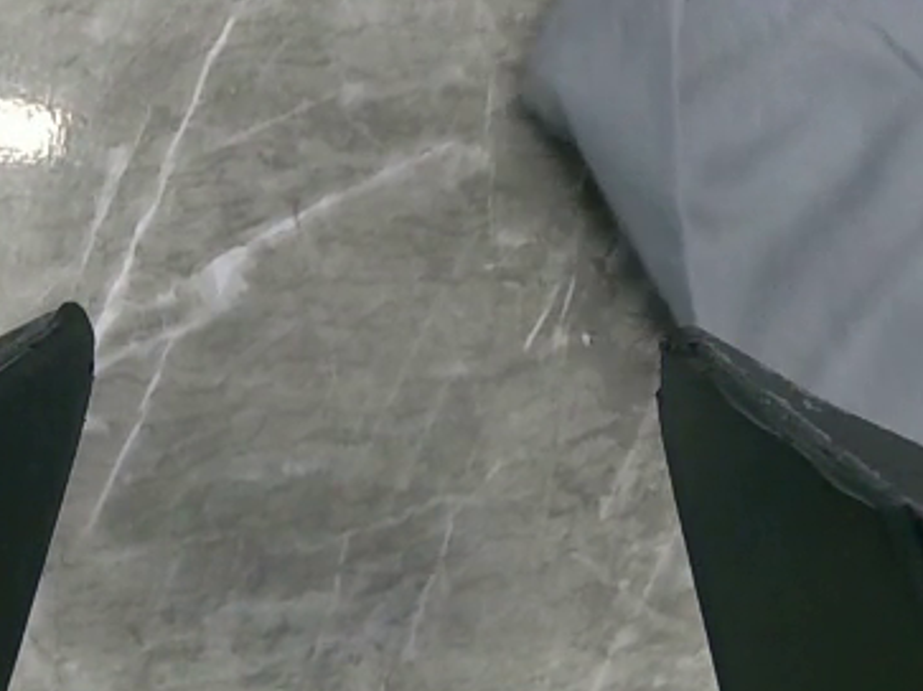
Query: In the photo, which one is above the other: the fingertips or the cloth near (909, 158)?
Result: The cloth near (909, 158)
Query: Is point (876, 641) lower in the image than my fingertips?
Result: Yes
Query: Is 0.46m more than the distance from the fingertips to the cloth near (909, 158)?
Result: Yes
